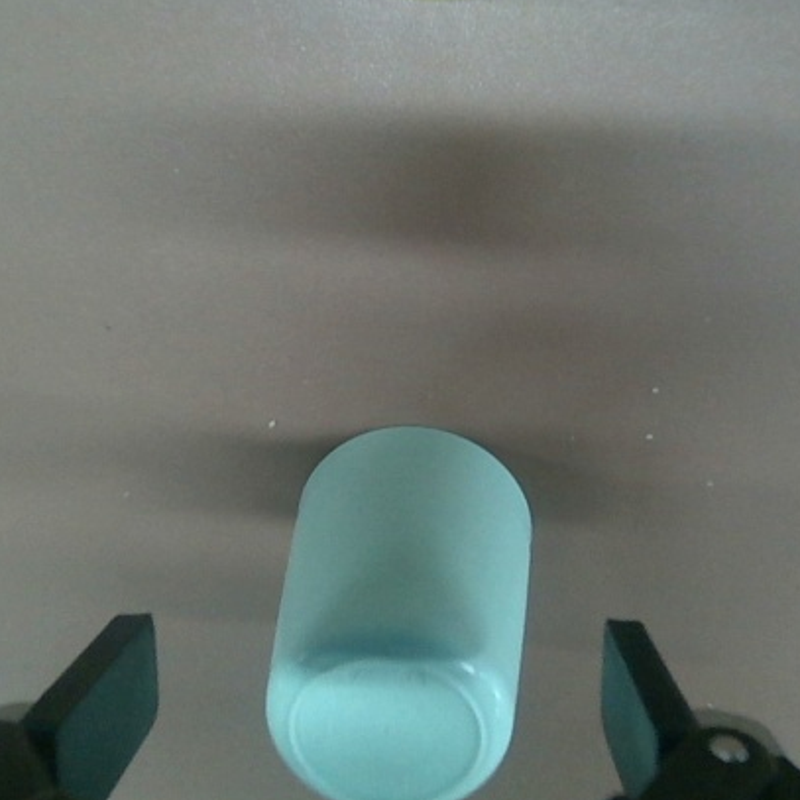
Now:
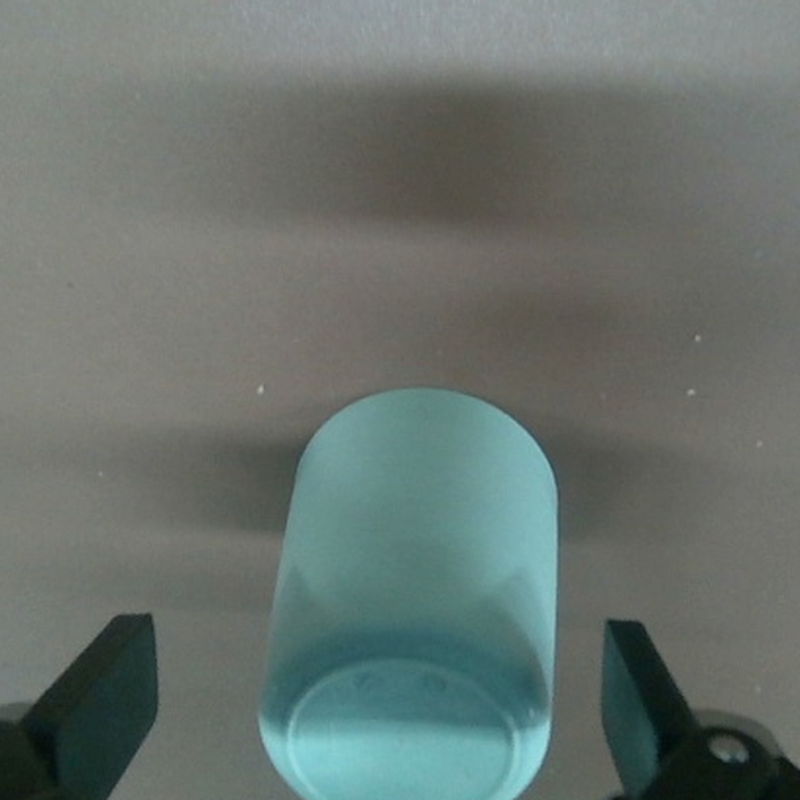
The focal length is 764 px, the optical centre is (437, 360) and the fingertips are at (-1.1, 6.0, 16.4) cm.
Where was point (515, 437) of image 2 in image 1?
[496, 470]
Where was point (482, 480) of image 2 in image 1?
[464, 510]
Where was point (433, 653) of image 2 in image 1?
[416, 655]
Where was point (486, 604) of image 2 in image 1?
[463, 615]
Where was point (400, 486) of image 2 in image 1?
[392, 514]
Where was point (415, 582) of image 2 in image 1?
[403, 596]
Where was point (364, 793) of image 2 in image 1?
[355, 775]
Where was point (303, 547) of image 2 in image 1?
[307, 562]
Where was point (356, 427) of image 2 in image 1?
[355, 461]
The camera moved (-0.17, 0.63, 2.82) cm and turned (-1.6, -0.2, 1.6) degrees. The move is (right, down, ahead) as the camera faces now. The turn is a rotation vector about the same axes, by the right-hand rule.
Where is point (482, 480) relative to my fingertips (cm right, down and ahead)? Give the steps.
In image 1: (464, 510)
Lens distortion: small
Without the rotation = (464, 510) rotated by (1.6, 0.2, -1.6) degrees = (470, 487)
Parallax in x = 470 - 482 = -12 px
Pixels from centre = 470 - 437 = 33 px
Depth = (focal length × move right - pixels from centre × move ahead) / parallax = (764 × (-0.17) - 33 × 2.82) / (-12) = (-129.88 - 93.06) / (-12) = -222.94 / (-12) = 18.6 cm
Right of the camera = (x - centre x) × depth / focal length = (482 - 437) × 18.6 / 764 = 1.1 cm
Down from the camera = (y - centre y) × depth / focal length = (480 - 360) × 18.6 / 764 = 2.9 cm
From the fingertips = (right, down, depth) - fingertips = (1.1, 2.9, 18.6) - (-1.1, 6.0, 16.4) = (2.2, -3.1, 2.2) cm
Would closing now pinch that exact spot? no
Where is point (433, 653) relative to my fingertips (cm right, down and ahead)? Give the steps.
In image 1: (416, 655)
Lens distortion: small
Without the rotation = (416, 655) rotated by (1.6, 0.2, -1.6) degrees = (427, 631)
Parallax in y = 631 - 653 = -22 px
Pixels from centre = 631 - 360 = 271 px
Depth = (focal length × move down - pixels from centre × move ahead) / parallax = (764 × 0.63 - 271 × 2.82) / (-22) = (481.32 - 764.22) / (-22) = -282.9 / (-22) = 12.9 cm
Right of the camera = (x - centre x) × depth / focal length = (433 - 437) × 12.9 / 764 = -0.1 cm
Down from the camera = (y - centre y) × depth / focal length = (653 - 360) × 12.9 / 764 = 4.9 cm
From the fingertips = (right, down, depth) - fingertips = (-0.1, 4.9, 12.9) - (-1.1, 6.0, 16.4) = (1.0, -1.1, -3.5) cm
Would closing now pinch that exact spot? maybe
